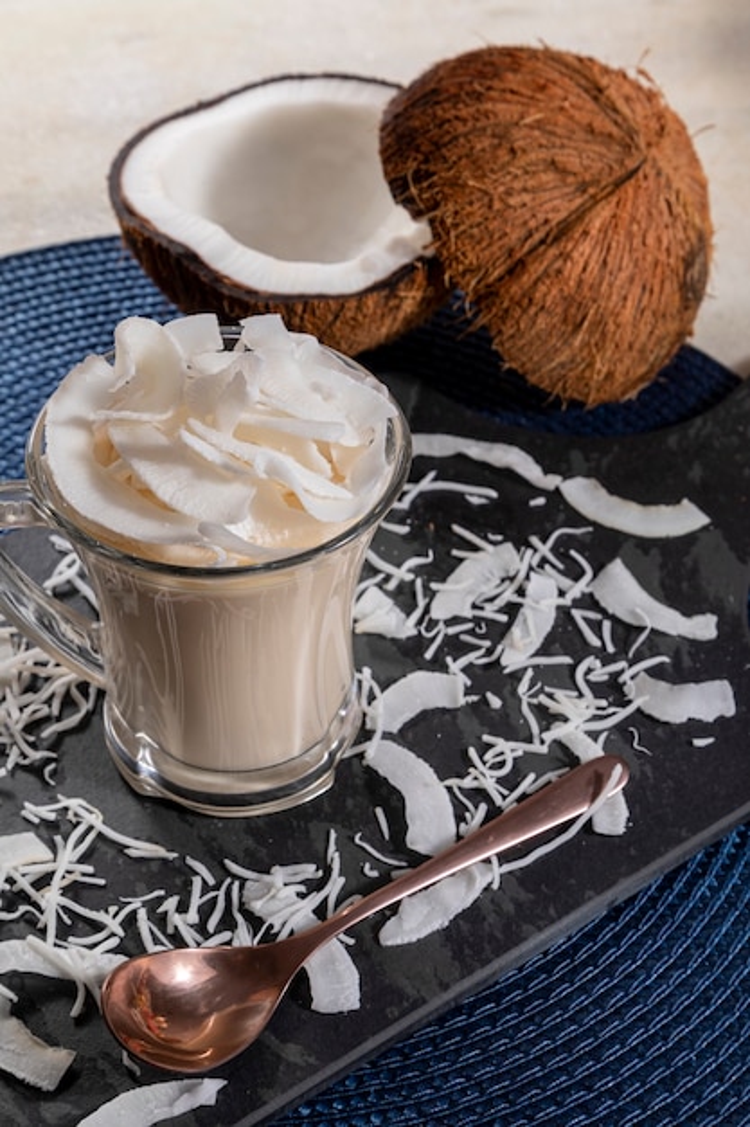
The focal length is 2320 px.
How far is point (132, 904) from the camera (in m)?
0.517
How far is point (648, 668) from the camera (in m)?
0.571
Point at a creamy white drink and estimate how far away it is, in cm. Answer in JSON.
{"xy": [223, 546], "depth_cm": 46.6}
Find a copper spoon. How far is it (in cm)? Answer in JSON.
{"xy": [256, 980], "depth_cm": 50.0}
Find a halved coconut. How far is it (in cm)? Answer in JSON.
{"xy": [279, 211], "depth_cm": 71.5}
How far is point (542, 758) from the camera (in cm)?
54.9
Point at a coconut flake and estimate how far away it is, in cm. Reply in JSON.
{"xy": [632, 510], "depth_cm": 60.9}
